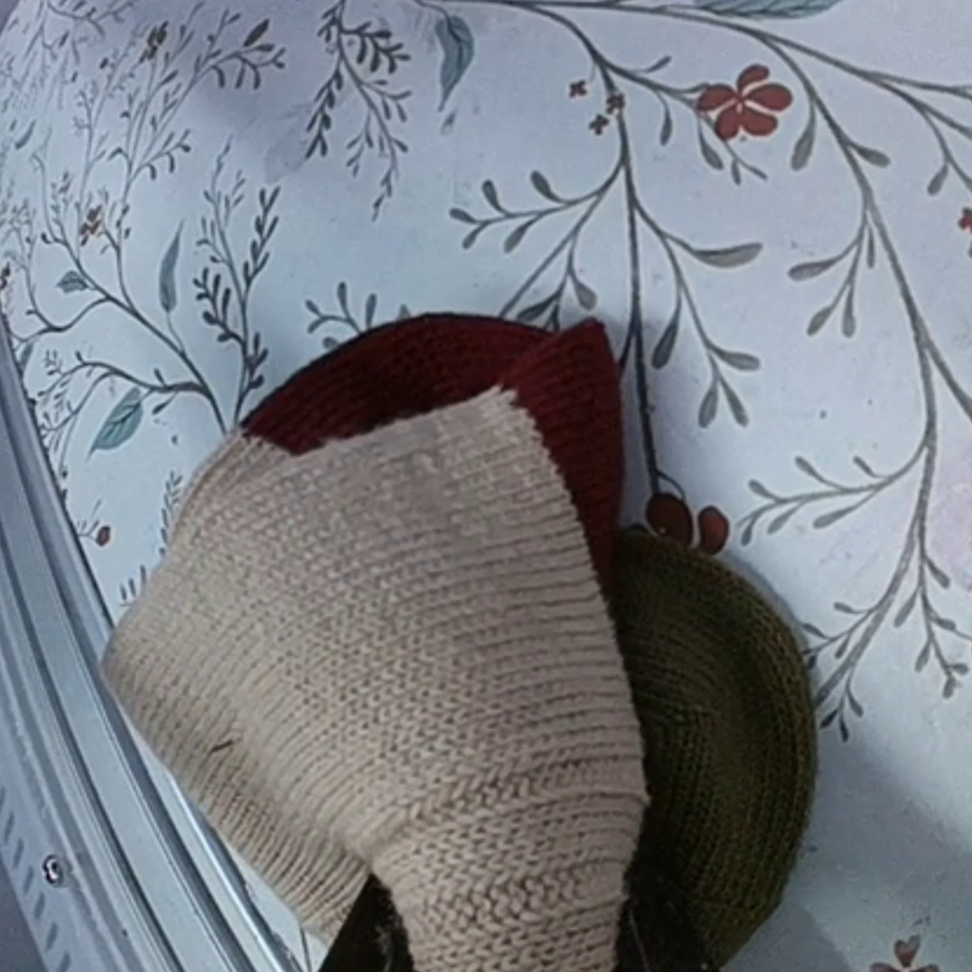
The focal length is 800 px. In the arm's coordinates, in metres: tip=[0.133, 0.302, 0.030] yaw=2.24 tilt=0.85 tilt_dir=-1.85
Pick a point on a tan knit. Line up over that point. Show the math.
Tan knit: pixel (366, 647)
Spot straight below the gripper: (517, 880)
Offset right in the picture ≈ -0.001 m
Offset up in the picture ≈ 0.030 m
Picture right, in the arm's axes = (cos(yaw), sin(yaw)) = (cos(2.24), sin(2.24)) = (-0.620, 0.784)
Picture up, in the arm's axes = (-sin(yaw), cos(yaw)) = (-0.784, -0.620)
Move = offset right × picture right + offset up × picture up = -0.001 × (-0.620, 0.784) + 0.030 × (-0.784, -0.620) = (-0.023, -0.019) m
New position = tip + move = (0.133, 0.302) + (-0.023, -0.019) = (0.110, 0.283) m
Distance to move = √((-0.023)² + (-0.019)²) = 0.030 m
Lined up already (within 0.02 m)? 0.030 ≥ 0.02, so no
